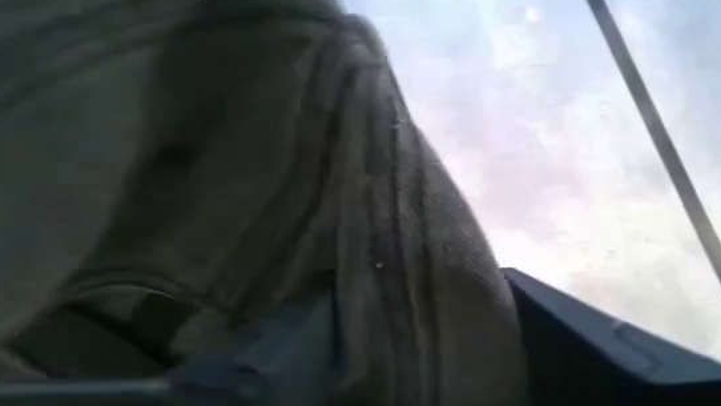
Prompt: The surface at [443, 376] closer than the surface at [689, 60]?
[A] Yes
[B] No
Response: [A]

Prompt: How far does the surface at [378, 290] lie from the point of view of this shot?
[A] 10 centimetres
[B] 21 centimetres
Response: [A]

Prompt: Is distance camera to the surface at [351, 32] smaller than 7.6 centimetres?
[A] Yes
[B] No
Response: [B]

Prompt: Looking at this photo, is the surface at [339, 286] farther from the camera than the surface at [206, 181]?
[A] Yes
[B] No
Response: [B]

Prompt: What distance separates the surface at [695, 313] from the camera?
[A] 262 centimetres
[B] 120 centimetres
[C] 55 centimetres
[D] 25 centimetres
Response: [B]

